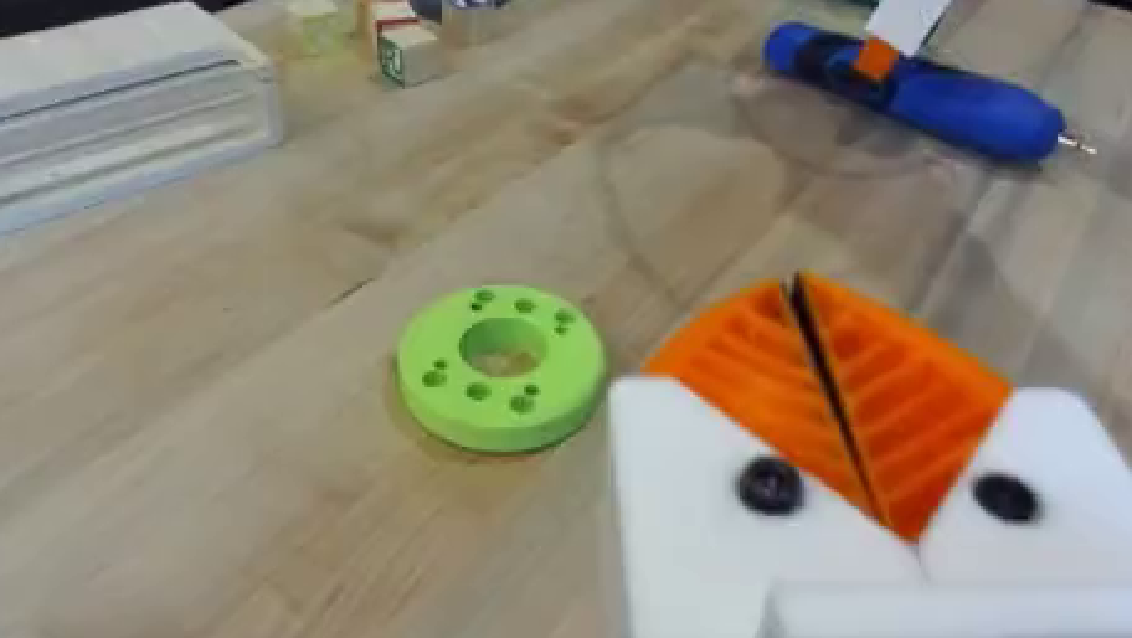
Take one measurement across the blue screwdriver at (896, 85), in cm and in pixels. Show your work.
Real size ≈ 23.2 cm
Opposite edges: (765, 42), (1092, 151)
Size in the image = √((1092 - 765)² + (151 - 42)²) = 345 px
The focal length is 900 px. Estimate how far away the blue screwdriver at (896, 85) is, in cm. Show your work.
Depth = focal length · real size / size in the image = 900 · 23.2 / 345 = 60.5 cm
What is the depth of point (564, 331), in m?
0.402
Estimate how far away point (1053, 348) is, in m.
0.445
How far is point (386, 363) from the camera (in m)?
0.403
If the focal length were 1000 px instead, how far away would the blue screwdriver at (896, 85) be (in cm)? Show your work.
Depth = focal length · real size / size in the image = 1000 · 23.2 / 345 = 67.2 cm
